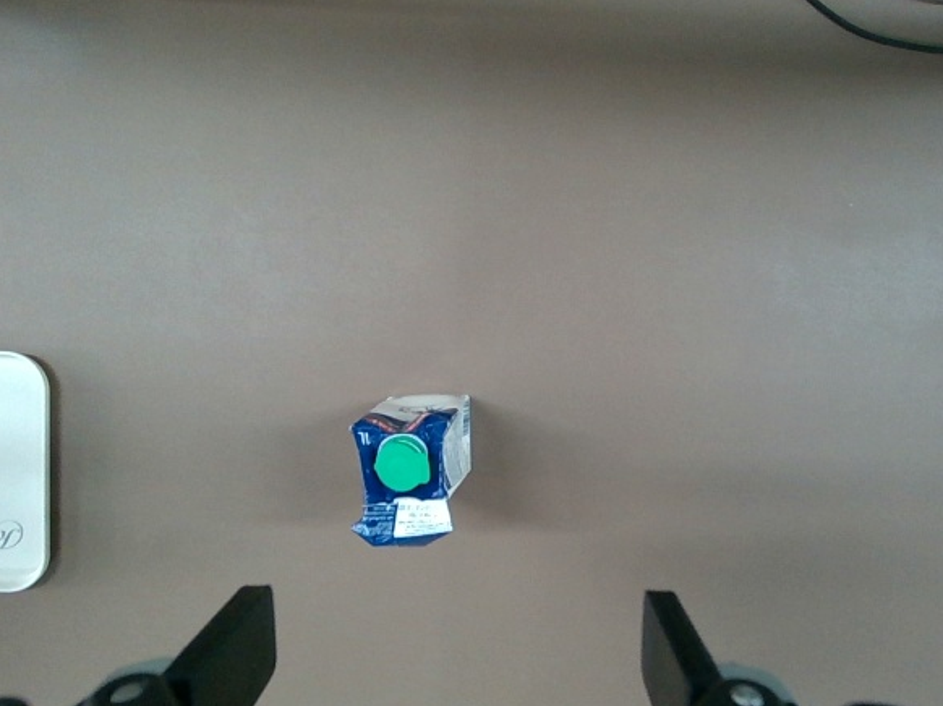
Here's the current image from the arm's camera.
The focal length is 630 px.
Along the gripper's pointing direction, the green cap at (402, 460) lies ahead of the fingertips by 8.3 in.
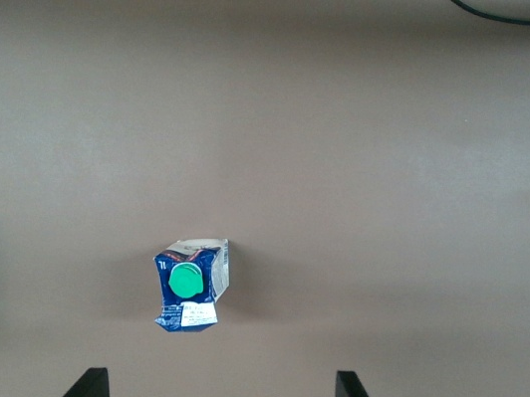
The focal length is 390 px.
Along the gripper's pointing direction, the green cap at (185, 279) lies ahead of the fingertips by 8.2 in.
